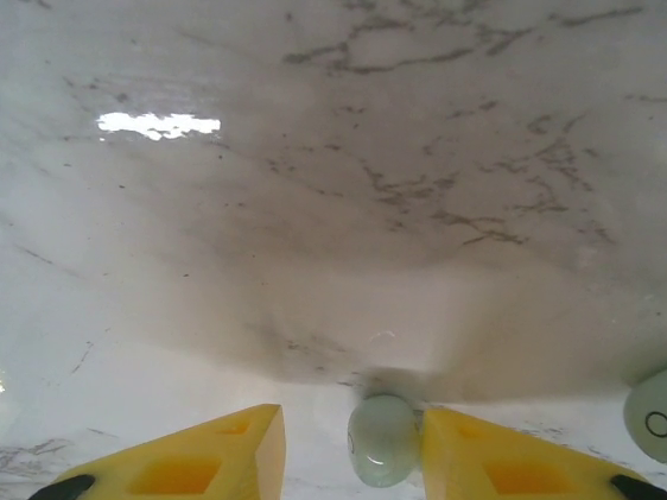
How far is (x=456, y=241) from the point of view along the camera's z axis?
0.224 ft

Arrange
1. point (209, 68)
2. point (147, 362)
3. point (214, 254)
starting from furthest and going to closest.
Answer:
point (147, 362), point (214, 254), point (209, 68)

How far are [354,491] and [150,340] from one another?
7.8 centimetres

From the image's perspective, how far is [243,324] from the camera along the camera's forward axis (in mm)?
88

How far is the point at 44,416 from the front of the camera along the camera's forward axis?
0.416 ft

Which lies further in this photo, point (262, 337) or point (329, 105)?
point (262, 337)

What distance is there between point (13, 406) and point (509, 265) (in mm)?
129

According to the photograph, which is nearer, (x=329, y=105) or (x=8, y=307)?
(x=329, y=105)

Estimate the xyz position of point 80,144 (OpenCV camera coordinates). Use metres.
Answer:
(-0.035, -0.015, 0.066)

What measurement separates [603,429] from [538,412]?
0.01m

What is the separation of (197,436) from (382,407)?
0.122 feet

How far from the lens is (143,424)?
4.83 inches

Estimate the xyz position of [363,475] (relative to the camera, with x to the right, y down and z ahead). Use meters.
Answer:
(0.006, 0.046, 0.094)

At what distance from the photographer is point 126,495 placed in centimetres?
6.0

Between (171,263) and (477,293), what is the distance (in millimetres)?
51

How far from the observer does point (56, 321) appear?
9.6cm

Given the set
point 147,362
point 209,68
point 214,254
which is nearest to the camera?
point 209,68

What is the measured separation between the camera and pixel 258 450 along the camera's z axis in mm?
73

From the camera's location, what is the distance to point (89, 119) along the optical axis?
0.205 ft

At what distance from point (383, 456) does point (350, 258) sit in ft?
0.14

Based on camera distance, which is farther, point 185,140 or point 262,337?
point 262,337

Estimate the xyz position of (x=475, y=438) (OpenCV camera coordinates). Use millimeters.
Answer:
(23, 31, 75)

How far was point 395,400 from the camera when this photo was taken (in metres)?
0.10
